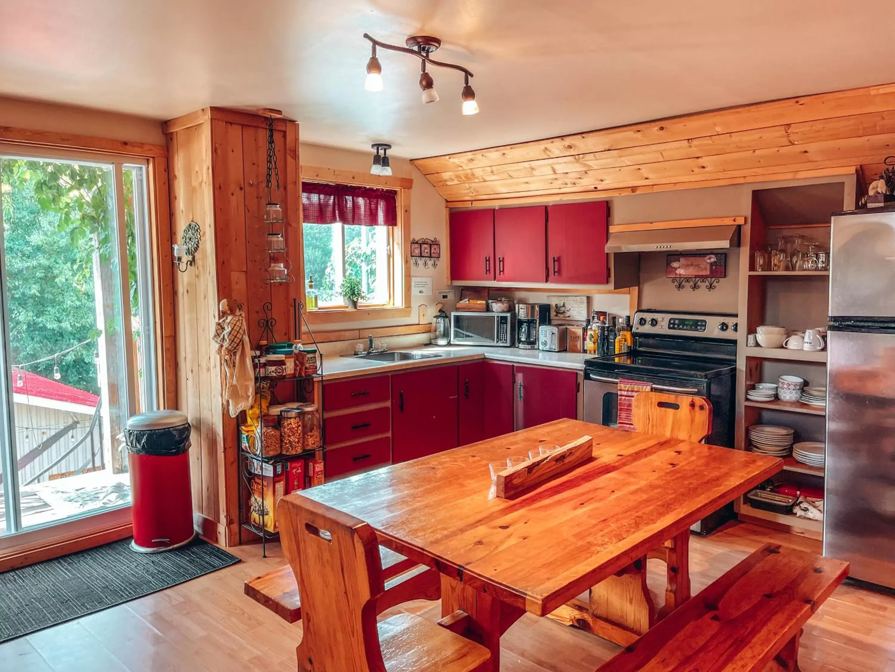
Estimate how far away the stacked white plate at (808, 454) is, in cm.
379.1
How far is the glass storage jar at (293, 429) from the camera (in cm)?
357.0
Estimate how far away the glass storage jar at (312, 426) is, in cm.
367.4
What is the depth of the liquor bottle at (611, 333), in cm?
468.4
